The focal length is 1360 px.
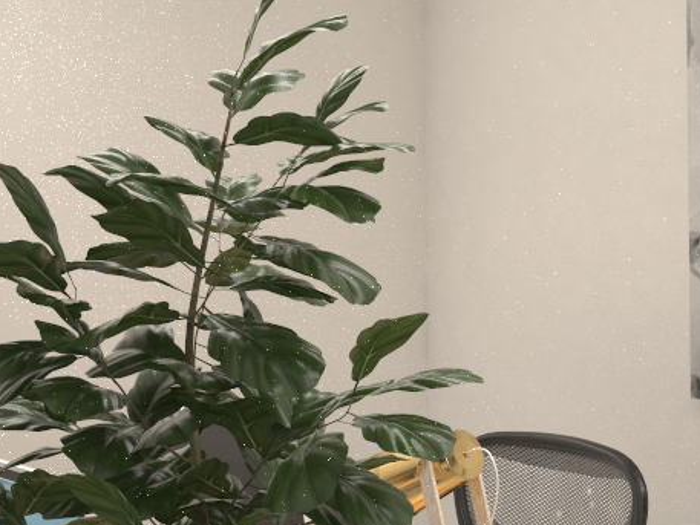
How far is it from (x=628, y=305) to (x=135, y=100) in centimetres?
144

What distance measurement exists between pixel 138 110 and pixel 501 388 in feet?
4.38

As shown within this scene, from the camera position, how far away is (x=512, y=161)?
3.99 metres

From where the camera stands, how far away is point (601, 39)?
12.1 ft

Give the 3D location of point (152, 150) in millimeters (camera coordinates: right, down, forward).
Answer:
(-532, -304, 3702)

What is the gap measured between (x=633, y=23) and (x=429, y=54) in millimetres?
840

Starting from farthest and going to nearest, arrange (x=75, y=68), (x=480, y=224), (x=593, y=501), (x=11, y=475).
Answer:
(x=480, y=224), (x=75, y=68), (x=593, y=501), (x=11, y=475)

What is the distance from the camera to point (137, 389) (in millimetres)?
1349

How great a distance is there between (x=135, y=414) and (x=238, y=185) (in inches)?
9.9

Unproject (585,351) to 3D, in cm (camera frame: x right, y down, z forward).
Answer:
(66, 25, 377)

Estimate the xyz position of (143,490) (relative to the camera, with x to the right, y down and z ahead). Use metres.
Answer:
(-0.17, 0.19, 1.15)

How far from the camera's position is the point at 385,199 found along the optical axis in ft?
13.8

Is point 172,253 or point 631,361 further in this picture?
point 631,361

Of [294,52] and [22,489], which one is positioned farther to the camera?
[294,52]

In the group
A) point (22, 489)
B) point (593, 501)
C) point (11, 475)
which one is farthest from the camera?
point (593, 501)

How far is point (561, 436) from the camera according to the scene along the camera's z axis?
3103 mm

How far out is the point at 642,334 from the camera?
3.61 m

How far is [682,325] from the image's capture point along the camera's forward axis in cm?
350

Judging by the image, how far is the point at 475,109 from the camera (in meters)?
4.11

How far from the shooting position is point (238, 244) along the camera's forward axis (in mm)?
1231

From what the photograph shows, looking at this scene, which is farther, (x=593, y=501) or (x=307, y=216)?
(x=307, y=216)

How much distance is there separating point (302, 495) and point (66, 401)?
0.21 m

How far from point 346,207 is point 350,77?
0.73ft
